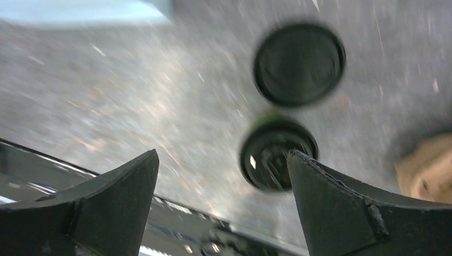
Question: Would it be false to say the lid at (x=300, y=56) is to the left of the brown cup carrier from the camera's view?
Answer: no

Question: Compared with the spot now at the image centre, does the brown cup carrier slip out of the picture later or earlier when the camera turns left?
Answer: earlier

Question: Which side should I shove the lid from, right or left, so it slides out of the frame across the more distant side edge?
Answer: right

